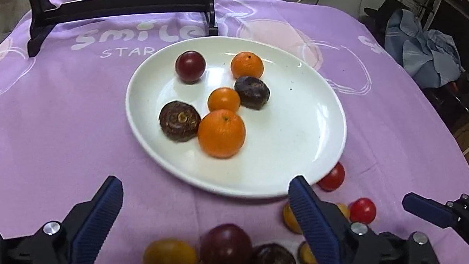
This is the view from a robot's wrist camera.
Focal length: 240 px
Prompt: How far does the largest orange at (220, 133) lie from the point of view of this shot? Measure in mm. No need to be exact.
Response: 217

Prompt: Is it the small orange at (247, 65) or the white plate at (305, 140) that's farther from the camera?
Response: small orange

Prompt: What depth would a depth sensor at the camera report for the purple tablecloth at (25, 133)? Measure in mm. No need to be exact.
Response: 235

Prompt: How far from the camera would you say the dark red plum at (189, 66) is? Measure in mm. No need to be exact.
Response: 294

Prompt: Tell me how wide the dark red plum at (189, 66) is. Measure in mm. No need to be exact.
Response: 39

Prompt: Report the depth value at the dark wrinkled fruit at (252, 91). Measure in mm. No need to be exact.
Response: 277

